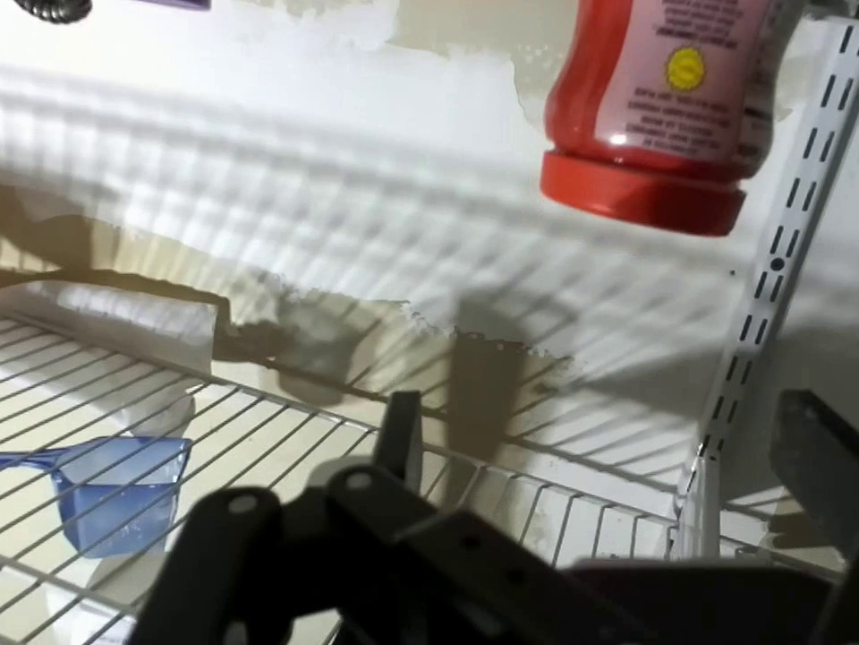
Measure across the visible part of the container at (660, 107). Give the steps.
Physical span ≈ 6.3 cm
Edge pixels: (560, 73), (771, 125)
Apparent span = √((771 - 560)² + (125 - 73)²) = 217 px
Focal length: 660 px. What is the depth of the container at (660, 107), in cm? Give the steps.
Depth = focal length × physical span / apparent span = 660 × 6.3 / 217 = 19.2 cm
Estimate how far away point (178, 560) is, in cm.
9.5
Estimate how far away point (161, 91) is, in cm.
57.0
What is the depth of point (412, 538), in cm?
9.3
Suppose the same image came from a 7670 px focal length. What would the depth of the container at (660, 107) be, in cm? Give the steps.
Depth = focal length × physical span / apparent span = 7670 × 6.3 / 217 = 222.7 cm
